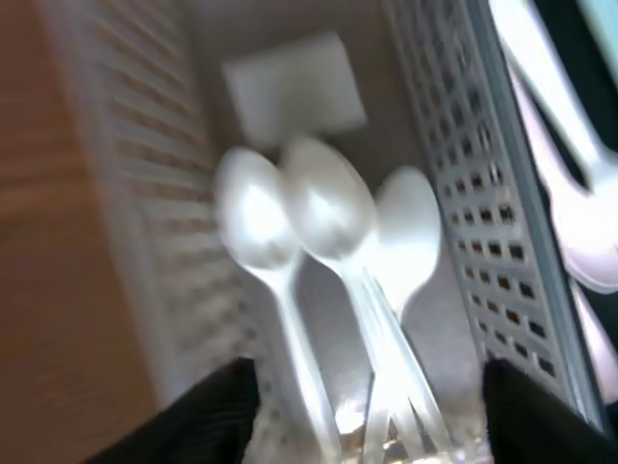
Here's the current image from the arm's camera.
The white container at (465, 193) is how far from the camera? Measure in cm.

17.5 cm

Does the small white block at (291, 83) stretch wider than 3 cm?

Yes

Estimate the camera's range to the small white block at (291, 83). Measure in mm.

211 mm

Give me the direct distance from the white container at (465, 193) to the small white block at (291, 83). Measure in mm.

105 mm

